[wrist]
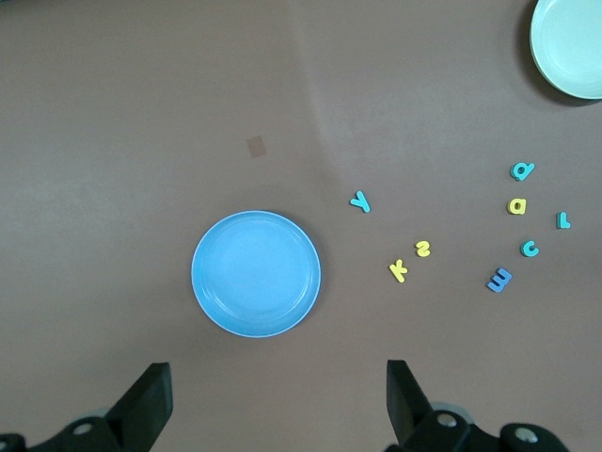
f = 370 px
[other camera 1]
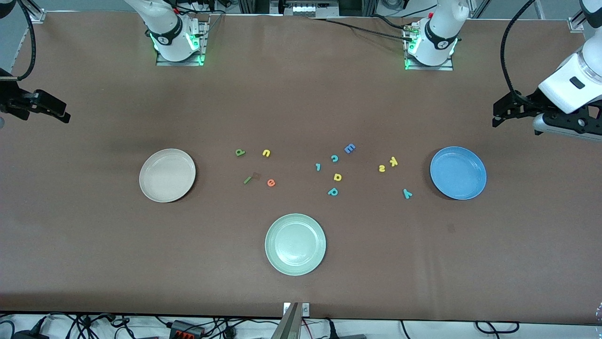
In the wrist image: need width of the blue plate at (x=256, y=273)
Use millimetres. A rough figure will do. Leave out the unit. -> 199
